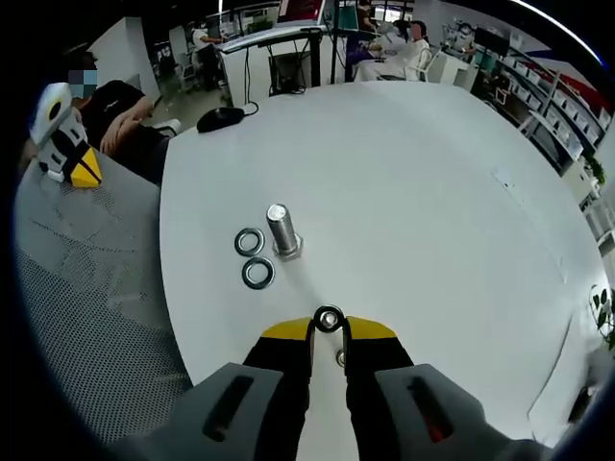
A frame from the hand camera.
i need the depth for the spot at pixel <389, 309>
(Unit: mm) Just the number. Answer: 183
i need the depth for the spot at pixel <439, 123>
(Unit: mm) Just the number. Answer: 376
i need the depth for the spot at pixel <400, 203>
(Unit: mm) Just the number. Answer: 249
